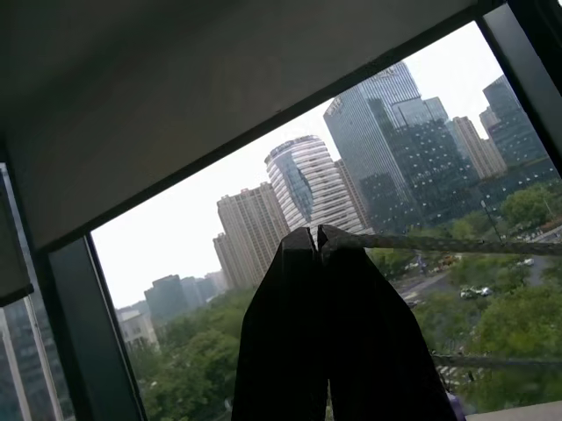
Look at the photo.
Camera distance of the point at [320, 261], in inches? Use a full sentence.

The point at [320, 261] sits 3.1 inches from the camera.

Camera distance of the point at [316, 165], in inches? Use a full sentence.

The point at [316, 165] sits 38.8 inches from the camera.

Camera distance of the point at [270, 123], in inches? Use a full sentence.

The point at [270, 123] sits 31.7 inches from the camera.

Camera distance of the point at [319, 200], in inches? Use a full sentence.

The point at [319, 200] sits 38.8 inches from the camera.

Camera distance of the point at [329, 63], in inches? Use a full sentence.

The point at [329, 63] sits 29.8 inches from the camera.

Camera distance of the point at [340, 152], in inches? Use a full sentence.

The point at [340, 152] sits 38.0 inches from the camera.

